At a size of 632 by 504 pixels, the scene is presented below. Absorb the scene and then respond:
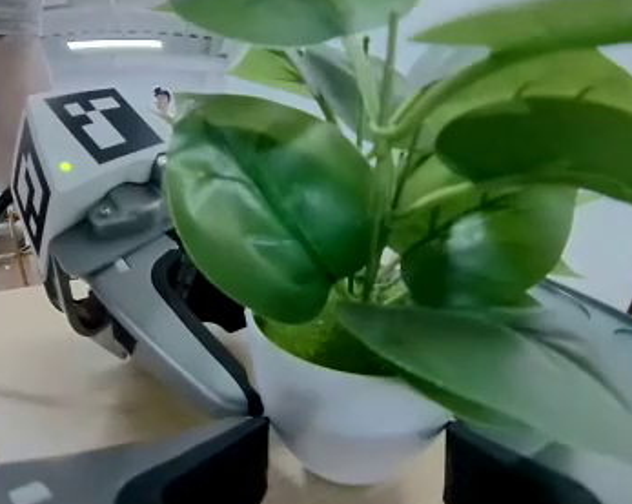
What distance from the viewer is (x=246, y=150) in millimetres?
70

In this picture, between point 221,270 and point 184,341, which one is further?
point 184,341

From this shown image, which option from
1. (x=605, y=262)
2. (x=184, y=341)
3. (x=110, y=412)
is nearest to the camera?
(x=184, y=341)

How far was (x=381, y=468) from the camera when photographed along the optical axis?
0.081 meters

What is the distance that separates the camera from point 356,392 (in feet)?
0.218

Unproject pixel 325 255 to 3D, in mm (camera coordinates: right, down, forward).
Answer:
(2, 1, 75)

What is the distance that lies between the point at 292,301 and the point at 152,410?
0.148 m

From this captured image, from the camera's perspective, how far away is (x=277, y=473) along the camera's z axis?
115 millimetres

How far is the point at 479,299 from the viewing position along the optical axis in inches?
2.66

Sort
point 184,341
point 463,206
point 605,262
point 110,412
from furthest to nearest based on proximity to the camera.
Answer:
point 605,262 > point 110,412 > point 184,341 > point 463,206

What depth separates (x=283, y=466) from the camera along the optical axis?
119 millimetres

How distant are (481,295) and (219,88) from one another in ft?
15.146

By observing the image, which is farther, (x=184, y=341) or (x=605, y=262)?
(x=605, y=262)

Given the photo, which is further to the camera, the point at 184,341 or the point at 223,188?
the point at 184,341

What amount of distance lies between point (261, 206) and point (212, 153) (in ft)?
0.063

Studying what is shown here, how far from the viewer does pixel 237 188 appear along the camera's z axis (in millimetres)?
71

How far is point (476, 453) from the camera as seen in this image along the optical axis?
0.169 ft

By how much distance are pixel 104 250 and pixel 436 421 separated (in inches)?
5.86

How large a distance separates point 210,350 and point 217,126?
80mm

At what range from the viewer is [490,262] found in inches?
2.48

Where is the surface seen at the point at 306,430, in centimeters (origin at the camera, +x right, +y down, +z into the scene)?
(-0.4, 5.9, 8.0)

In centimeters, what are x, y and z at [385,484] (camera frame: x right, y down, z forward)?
(3.2, 11.8, 10.7)

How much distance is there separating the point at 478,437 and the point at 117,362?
244 millimetres
